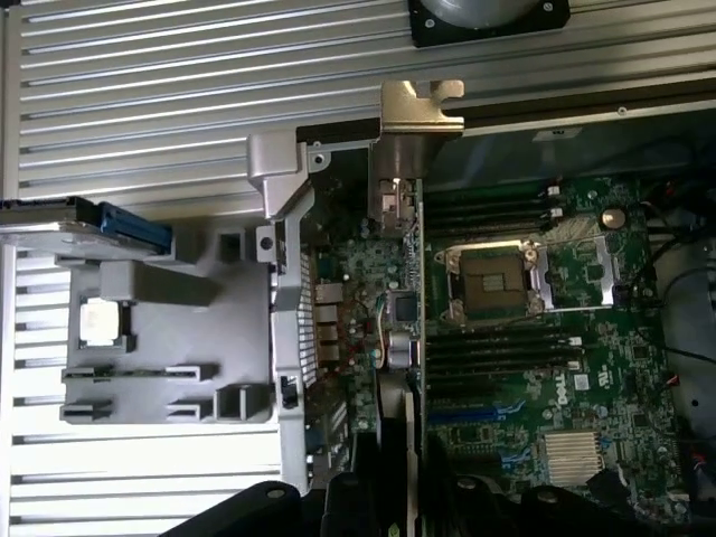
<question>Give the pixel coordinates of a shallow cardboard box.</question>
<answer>I don't see any shallow cardboard box in this image.</answer>
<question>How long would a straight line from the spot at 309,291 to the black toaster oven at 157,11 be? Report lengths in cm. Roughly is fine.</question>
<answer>I don't see any black toaster oven in this image.</answer>
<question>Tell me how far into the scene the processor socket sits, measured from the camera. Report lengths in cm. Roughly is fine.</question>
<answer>Approximately 41 cm.</answer>
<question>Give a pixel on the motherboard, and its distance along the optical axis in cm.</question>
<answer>583,369, 39 cm</answer>
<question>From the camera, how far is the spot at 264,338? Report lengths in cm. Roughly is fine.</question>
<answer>About 44 cm.</answer>
